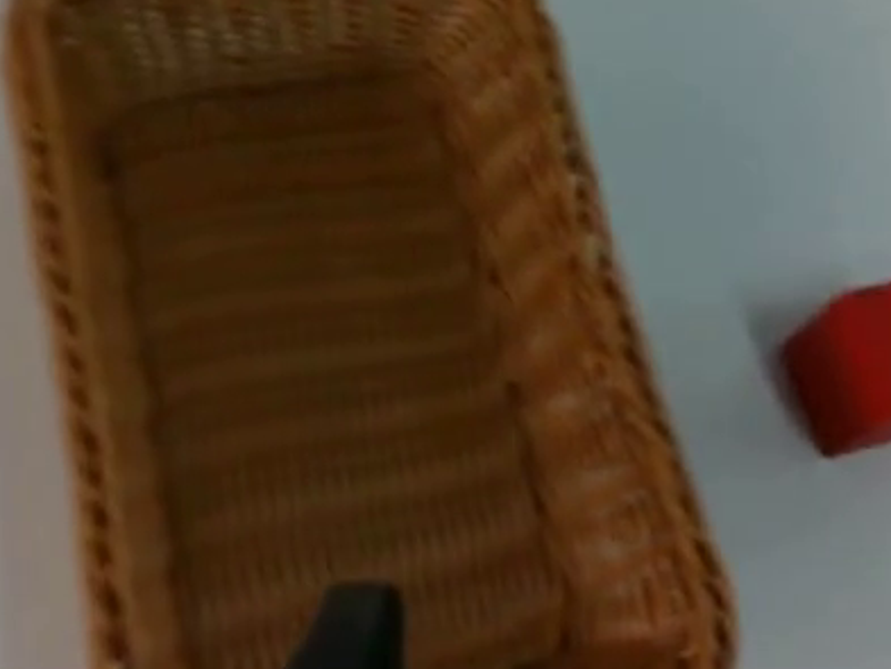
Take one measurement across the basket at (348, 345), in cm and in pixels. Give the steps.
Real size ≈ 18.3 cm
Opposite edges: (63, 408), (636, 327)
Size in the image = √((636 - 63)² + (408 - 327)²) = 579 px
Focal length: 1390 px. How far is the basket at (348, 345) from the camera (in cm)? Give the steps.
Distance from the camera = focal length · real size / size in the image = 1390 · 18.3 / 579 = 43.9 cm
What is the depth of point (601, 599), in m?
0.455
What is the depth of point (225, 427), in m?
0.460
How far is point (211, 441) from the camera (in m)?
0.456
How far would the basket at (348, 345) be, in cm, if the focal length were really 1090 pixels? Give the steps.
Distance from the camera = focal length · real size / size in the image = 1090 · 18.3 / 579 = 34.5 cm
